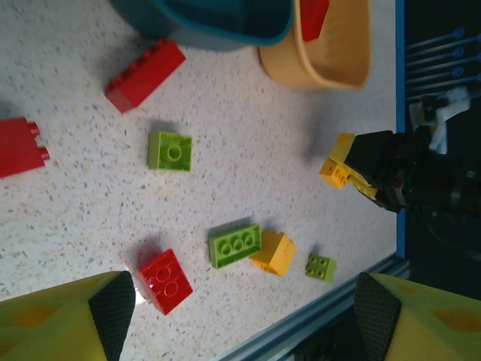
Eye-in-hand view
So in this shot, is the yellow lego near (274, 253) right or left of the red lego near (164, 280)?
right

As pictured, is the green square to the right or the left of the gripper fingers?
left

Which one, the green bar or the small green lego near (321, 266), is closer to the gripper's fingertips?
green bar

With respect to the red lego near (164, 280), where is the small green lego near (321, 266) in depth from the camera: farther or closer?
farther

